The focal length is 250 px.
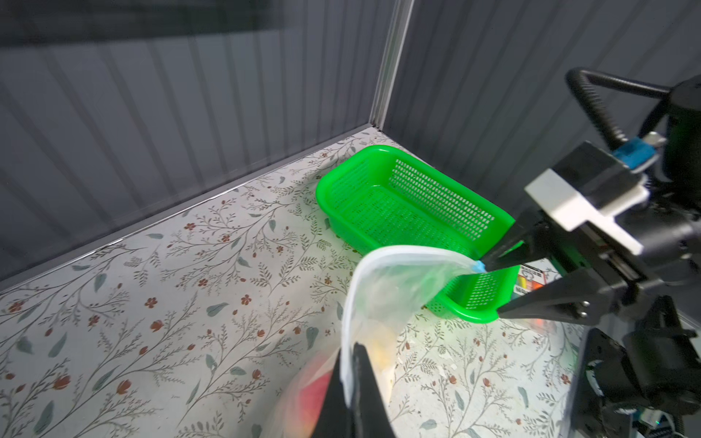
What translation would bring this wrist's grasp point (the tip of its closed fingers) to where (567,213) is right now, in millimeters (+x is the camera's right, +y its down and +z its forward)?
(142, -54, 66)

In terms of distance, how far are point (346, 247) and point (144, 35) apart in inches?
17.54

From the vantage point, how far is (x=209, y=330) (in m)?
0.379

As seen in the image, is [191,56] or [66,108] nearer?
[66,108]

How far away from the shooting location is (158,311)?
1.256 ft

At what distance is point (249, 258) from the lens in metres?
0.463

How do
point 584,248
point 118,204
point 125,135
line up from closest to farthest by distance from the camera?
point 584,248 → point 125,135 → point 118,204

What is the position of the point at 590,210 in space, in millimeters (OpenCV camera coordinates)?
(156, -5, 160)

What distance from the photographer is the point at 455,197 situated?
54.3 centimetres

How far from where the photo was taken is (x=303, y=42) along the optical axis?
0.529m

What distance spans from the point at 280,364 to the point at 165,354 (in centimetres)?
16.2

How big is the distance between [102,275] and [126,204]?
0.129 m

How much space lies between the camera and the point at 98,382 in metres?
0.321

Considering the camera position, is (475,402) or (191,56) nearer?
(475,402)

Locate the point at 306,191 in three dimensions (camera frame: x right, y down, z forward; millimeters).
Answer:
(-108, -61, 595)

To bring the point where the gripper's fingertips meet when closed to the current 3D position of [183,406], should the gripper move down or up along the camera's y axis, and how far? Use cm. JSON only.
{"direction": "down", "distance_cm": 17.7}

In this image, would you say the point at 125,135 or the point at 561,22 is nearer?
the point at 125,135

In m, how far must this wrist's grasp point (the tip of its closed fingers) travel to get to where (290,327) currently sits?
0.339

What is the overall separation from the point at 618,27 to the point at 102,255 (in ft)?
3.198

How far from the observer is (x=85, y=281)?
15.48 inches

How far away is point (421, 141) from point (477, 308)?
1.788 feet

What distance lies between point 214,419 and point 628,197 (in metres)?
0.462

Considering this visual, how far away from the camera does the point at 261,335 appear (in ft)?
1.267

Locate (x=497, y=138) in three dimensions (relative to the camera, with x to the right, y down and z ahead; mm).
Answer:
(382, -197, 640)

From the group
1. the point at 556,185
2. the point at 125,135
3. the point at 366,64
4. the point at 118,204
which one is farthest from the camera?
the point at 366,64

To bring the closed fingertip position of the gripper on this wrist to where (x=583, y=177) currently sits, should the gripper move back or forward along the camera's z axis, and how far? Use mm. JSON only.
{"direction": "forward", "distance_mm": 60}

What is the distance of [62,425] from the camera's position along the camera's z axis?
292 millimetres
